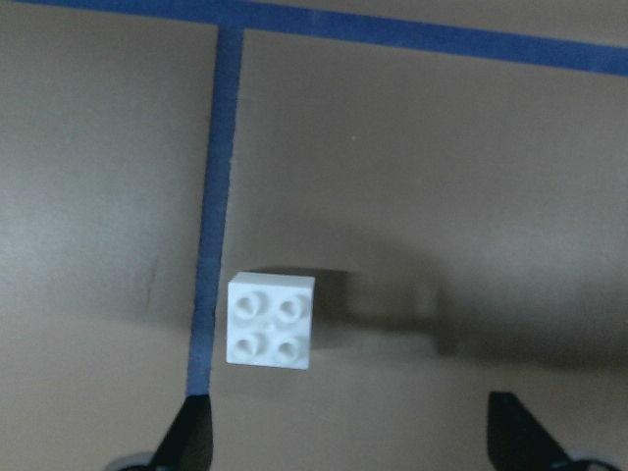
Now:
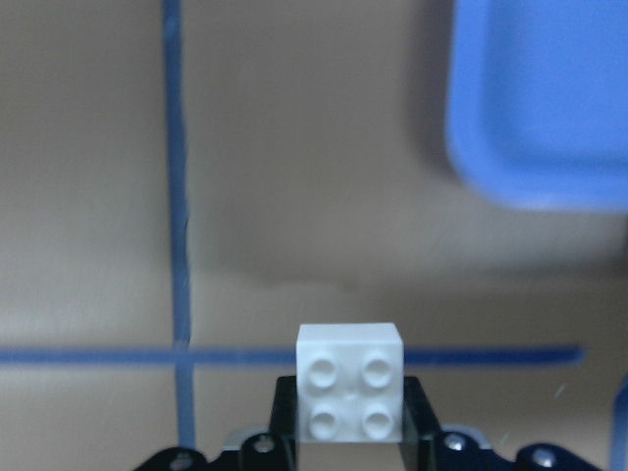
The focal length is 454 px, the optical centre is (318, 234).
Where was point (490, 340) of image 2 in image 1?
out of view
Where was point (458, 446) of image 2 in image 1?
on the gripper
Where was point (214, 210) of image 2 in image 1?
out of view
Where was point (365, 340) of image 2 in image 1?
moved
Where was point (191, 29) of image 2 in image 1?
out of view
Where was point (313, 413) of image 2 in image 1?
moved
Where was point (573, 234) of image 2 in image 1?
out of view
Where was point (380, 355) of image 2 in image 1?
moved
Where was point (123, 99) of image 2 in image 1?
out of view
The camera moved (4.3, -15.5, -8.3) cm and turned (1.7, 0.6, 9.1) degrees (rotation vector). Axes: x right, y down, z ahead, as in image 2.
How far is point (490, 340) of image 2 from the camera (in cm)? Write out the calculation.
In image 1: out of view, so can't triangulate
Depth by eye ≈ 24.3 cm
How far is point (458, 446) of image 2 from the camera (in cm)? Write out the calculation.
In image 1: it moves with the camera, so can't triangulate
Depth by eye ≈ 11.1 cm
